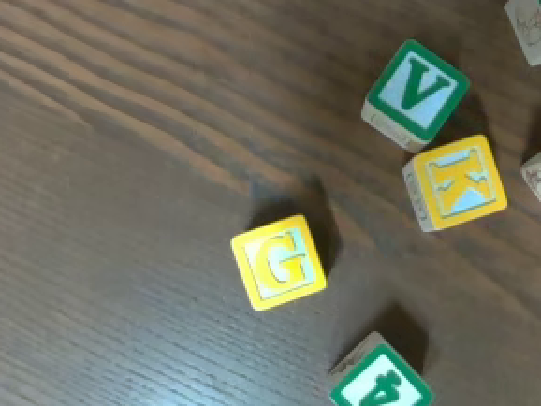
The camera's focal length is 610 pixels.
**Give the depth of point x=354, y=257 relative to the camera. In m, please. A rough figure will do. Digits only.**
0.26

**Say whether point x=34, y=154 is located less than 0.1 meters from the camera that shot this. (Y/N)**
N

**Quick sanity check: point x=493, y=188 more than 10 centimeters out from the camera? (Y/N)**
Y

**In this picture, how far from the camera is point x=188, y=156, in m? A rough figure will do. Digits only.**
0.27

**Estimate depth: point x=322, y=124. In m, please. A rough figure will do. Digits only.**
0.27

